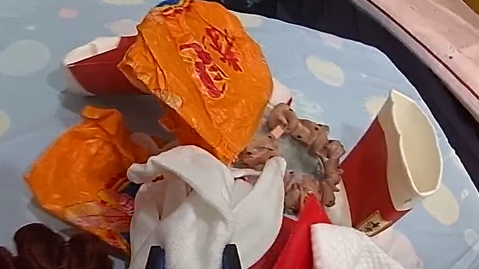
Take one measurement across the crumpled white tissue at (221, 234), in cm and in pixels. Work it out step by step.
Physical size ≈ 5.5 cm
Edge pixels: (132, 222), (272, 241)
Size in pixels = √((272 - 132)² + (241 - 222)²) = 141 px
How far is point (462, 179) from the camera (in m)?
0.329
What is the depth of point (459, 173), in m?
0.333
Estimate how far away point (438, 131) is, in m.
0.380
